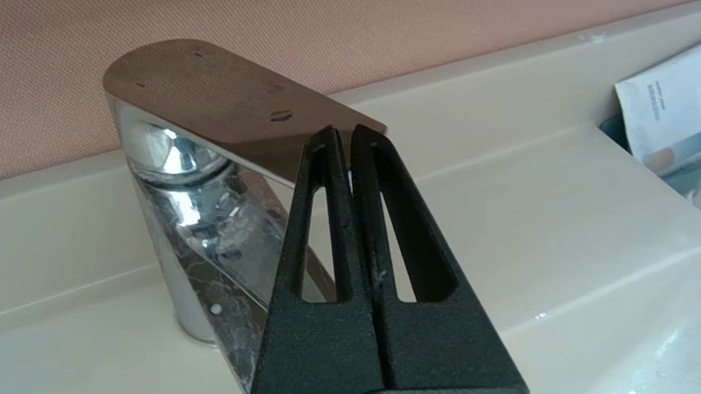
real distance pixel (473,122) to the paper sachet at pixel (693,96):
7.3 in
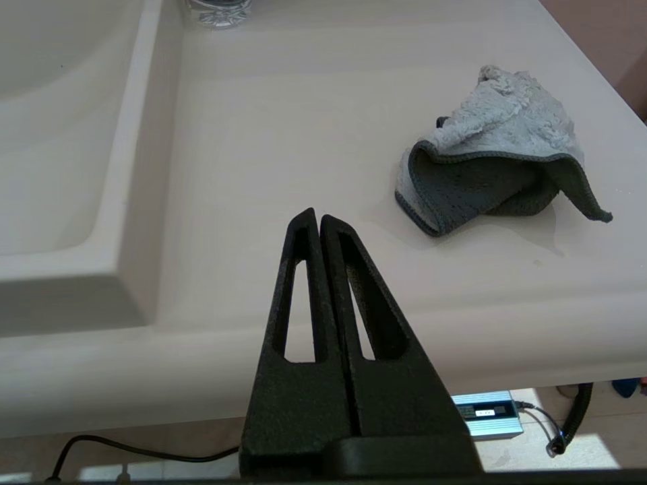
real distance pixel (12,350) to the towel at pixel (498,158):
11.7 in
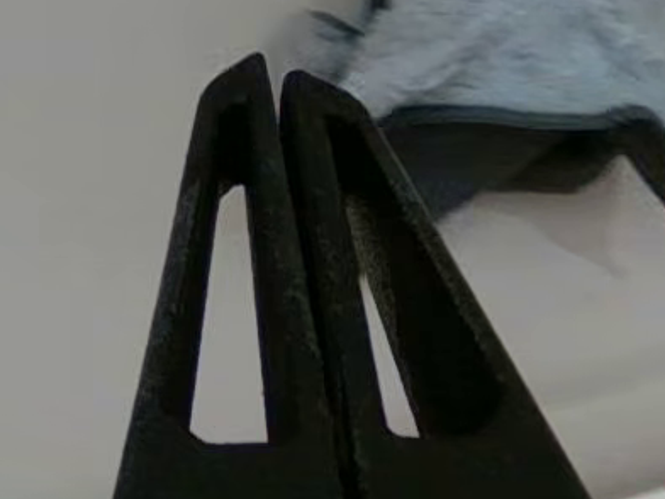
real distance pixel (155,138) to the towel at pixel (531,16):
4.2 in
